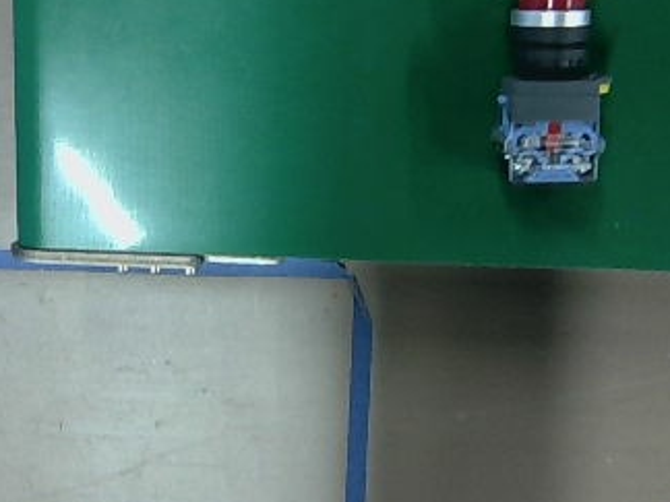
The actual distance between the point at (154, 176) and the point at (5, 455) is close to 0.193 m.
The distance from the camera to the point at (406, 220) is 0.394 m.
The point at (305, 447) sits 0.490 m from the camera.
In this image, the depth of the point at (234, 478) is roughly 0.493 m.
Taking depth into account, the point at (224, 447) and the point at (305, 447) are 0.041 m apart.
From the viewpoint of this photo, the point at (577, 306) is 0.476 m away.
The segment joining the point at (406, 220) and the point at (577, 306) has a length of 0.127 m.
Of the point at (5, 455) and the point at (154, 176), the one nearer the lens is the point at (154, 176).
